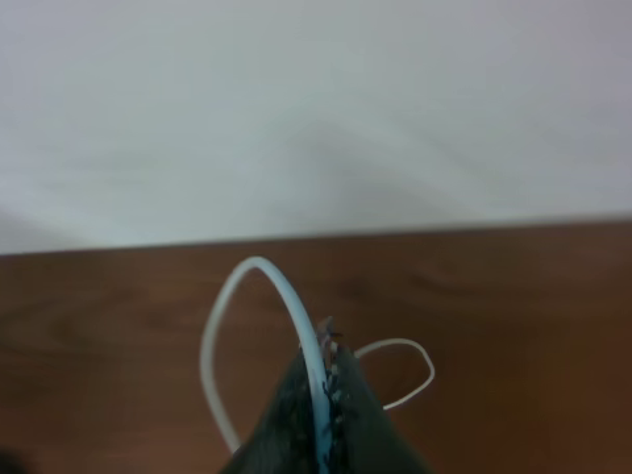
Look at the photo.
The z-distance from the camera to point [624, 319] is 48.9 centimeters.
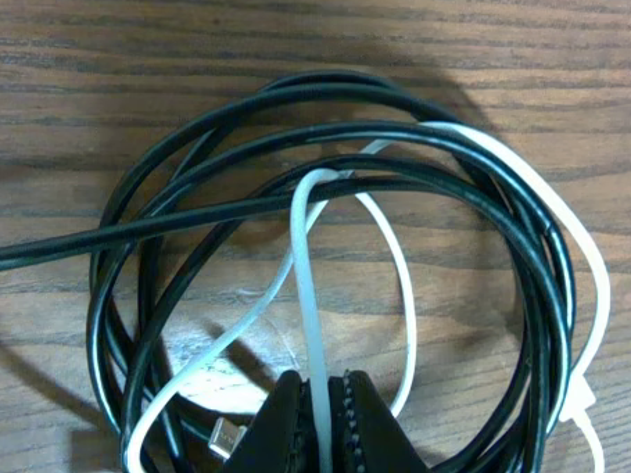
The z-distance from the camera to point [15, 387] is 12.5 centimeters.
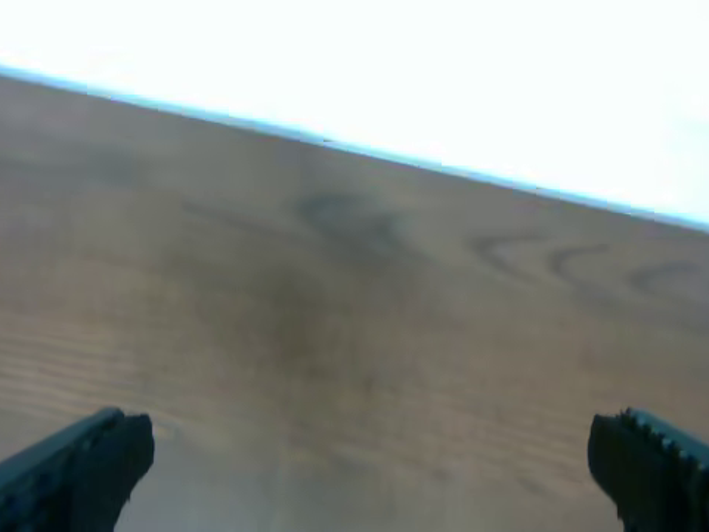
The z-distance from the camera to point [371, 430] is 42.4 centimeters.
